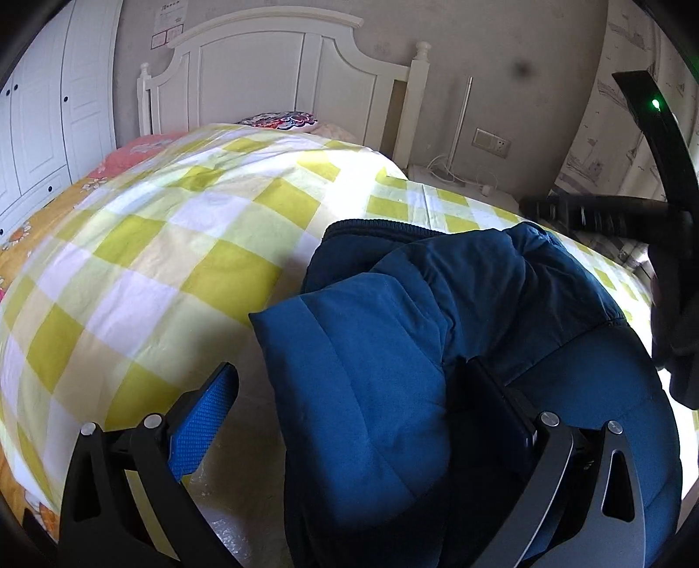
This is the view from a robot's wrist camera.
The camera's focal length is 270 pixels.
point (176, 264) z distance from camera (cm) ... 16.4
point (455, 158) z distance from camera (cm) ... 101.4
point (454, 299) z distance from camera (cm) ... 12.8
